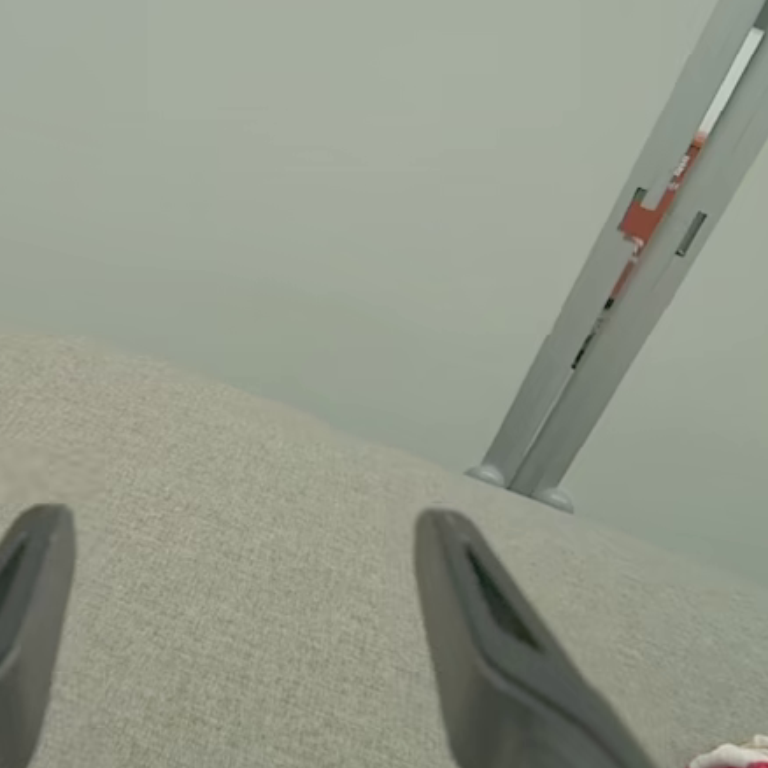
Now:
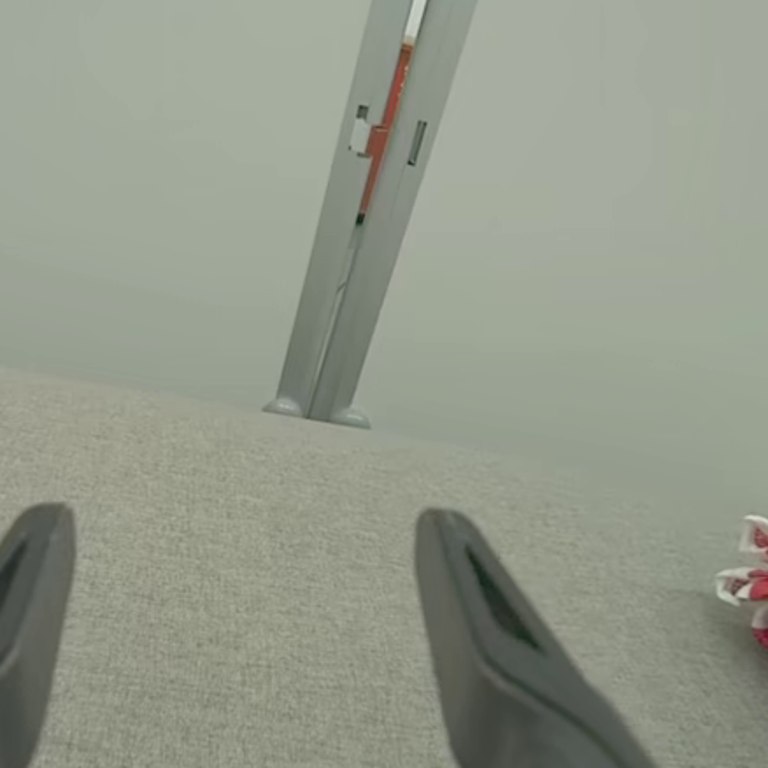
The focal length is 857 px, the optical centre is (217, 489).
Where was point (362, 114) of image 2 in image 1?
[638, 197]
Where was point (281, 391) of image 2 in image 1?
[488, 459]
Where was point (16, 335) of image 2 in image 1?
[237, 358]
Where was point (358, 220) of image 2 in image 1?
[608, 303]
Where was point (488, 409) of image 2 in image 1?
[703, 519]
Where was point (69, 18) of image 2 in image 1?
[360, 63]
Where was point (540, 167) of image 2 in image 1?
out of view
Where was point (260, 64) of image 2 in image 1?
[542, 133]
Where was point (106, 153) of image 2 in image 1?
[365, 197]
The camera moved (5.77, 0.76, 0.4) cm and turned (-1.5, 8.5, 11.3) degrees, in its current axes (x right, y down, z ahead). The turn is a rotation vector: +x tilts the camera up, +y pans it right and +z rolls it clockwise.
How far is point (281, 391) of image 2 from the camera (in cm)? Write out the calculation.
In image 1: (488, 459)
Lens distortion: small
Without the rotation = (488, 459) rotated by (1.5, -8.5, -11.3) degrees = (342, 399)
Disparity in x = 342 - 281 = 61 px
Pixels from centre = 342 - 217 = 125 px
Depth = (focal length * move right - pixels from centre * move ahead) / disparity = (857 * 5.77 - 125 * 0.4) / 61 = (4944.89 - 50) / 61 = 4894.89 / 61 = 80.2 cm
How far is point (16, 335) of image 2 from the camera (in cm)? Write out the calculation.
In image 1: (237, 358)
Lens distortion: small
Without the rotation = (237, 358) rotated by (1.5, -8.5, -11.3) degrees = (81, 345)
Disparity in x = 81 - 16 = 65 px
Pixels from centre = 81 - 217 = -136 px
Depth = (focal length * move right - pixels from centre * move ahead) / disparity = (857 * 5.77 - (-136) * 0.4) / 65 = (4944.89 - (-54.4)) / 65 = 4999.29 / 65 = 76.9 cm
